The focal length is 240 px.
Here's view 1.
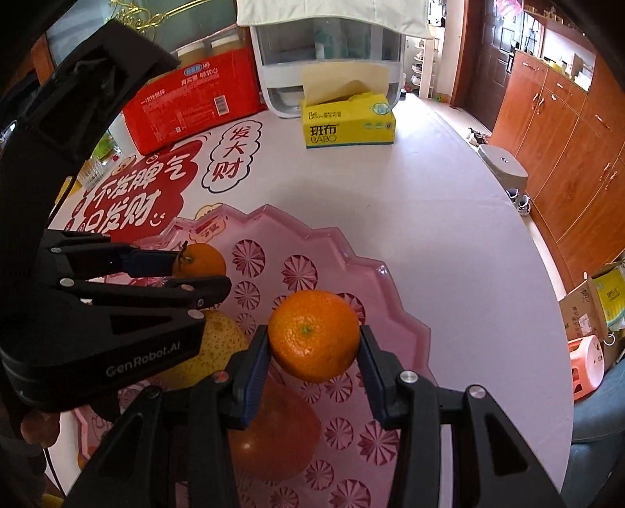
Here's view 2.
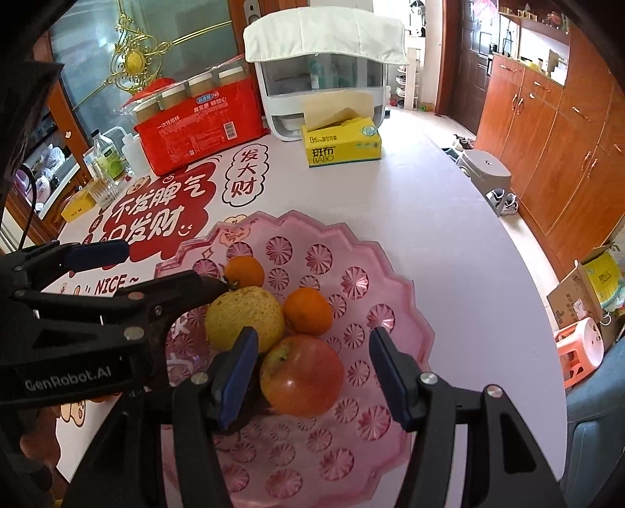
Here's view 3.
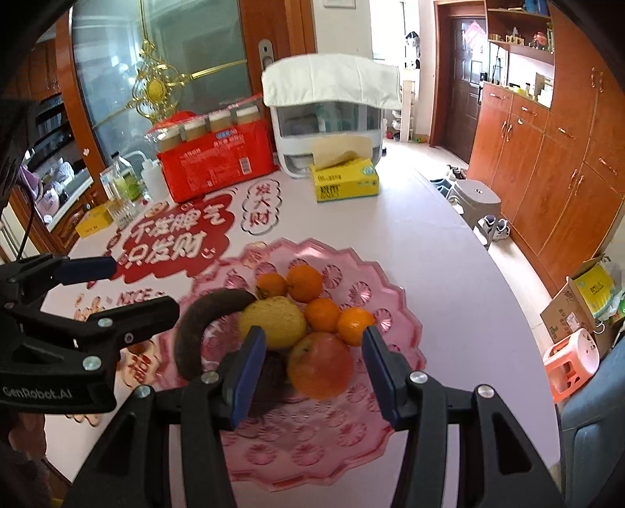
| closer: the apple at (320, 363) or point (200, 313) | the apple at (320, 363) |
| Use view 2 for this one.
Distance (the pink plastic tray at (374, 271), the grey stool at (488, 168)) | 1.202m |
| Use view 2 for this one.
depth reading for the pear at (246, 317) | 0.180m |
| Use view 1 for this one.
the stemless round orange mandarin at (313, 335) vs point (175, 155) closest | the stemless round orange mandarin at (313, 335) |
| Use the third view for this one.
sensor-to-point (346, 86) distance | 0.377m |
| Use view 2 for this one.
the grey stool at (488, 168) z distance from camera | 0.890m |
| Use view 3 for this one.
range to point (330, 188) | 0.451m |
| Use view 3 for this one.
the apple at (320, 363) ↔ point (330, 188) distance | 0.347m |
